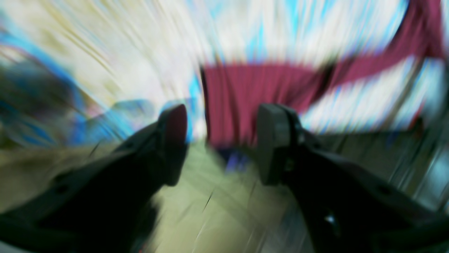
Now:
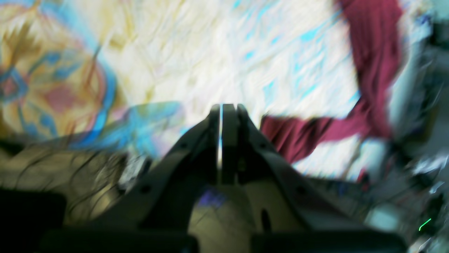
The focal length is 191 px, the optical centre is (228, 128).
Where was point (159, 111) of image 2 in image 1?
[130, 105]
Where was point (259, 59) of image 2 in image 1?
[229, 24]
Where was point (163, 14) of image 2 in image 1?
[102, 12]
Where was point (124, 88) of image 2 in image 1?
[90, 91]
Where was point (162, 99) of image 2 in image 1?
[130, 92]
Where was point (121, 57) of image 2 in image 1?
[77, 65]
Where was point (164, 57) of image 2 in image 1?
[118, 54]
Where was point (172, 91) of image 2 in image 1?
[137, 83]
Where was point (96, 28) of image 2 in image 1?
[46, 47]
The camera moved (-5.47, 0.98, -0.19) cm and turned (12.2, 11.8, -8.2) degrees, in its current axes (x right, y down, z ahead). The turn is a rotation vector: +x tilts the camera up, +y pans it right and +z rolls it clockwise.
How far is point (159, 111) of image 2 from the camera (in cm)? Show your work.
In image 1: (130, 105)
Lens distortion: small
Without the rotation = (130, 105) rotated by (-12.2, -11.8, 8.2) degrees = (77, 127)
Disparity in x = 77 - 159 = -82 px
Pixels from centre = 77 - 228 = -151 px
Depth = (focal length * move right - pixels from centre * move ahead) / disparity = (191 * (-5.47) - (-151) * (-0.19)) / (-82) = (-1044.77 - 28.69) / (-82) = -1073.46 / (-82) = 13.1 cm
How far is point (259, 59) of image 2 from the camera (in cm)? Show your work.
In image 1: (229, 24)
Lens distortion: small
Without the rotation = (229, 24) rotated by (-12.2, -11.8, 8.2) degrees = (202, 69)
Disparity in x = 202 - 259 = -57 px
Pixels from centre = 202 - 228 = -26 px
Depth = (focal length * move right - pixels from centre * move ahead) / disparity = (191 * (-5.47) - (-26) * (-0.19)) / (-57) = (-1044.77 - 4.94) / (-57) = -1049.71 / (-57) = 18.4 cm
